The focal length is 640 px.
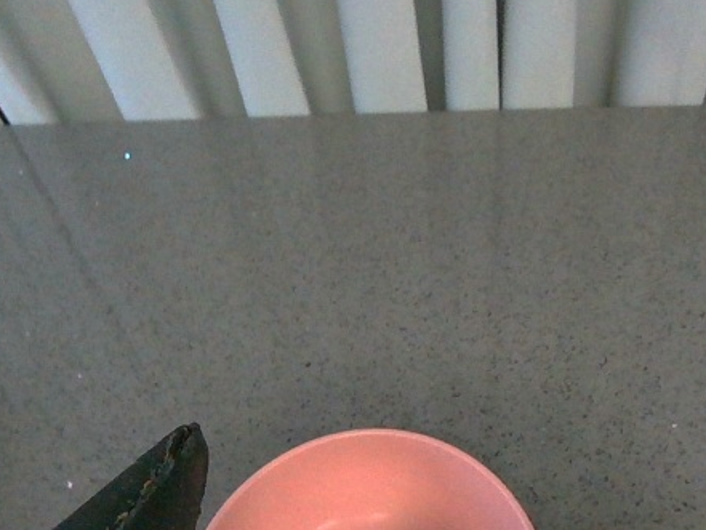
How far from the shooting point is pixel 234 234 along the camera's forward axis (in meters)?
0.482

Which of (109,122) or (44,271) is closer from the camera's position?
(44,271)

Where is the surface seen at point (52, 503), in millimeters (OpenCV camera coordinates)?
(-157, 125, 335)

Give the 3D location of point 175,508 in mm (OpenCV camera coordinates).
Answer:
(-25, 34, 88)

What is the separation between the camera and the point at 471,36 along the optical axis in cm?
52.0

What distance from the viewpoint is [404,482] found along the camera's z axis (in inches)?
11.11

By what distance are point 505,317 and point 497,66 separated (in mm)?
260

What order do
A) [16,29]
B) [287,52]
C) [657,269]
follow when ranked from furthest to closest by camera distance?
[16,29]
[287,52]
[657,269]

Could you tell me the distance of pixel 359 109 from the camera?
1.937 ft

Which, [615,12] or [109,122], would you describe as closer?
[615,12]

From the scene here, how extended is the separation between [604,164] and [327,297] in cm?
24.0

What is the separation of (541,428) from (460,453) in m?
0.087

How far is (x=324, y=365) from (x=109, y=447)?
0.127 m

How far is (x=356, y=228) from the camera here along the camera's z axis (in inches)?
18.38

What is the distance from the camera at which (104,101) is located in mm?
651

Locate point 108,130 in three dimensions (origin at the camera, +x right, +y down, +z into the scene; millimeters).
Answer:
(-233, -128, 628)

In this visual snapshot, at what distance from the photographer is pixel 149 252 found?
48.1 centimetres

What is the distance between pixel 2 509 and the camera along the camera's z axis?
338 mm

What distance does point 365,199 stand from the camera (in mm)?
491

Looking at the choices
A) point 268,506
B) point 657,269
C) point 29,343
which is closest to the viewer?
point 268,506

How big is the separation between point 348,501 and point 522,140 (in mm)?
342

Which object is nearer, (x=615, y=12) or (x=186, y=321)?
(x=186, y=321)

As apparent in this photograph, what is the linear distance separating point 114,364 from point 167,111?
305 millimetres
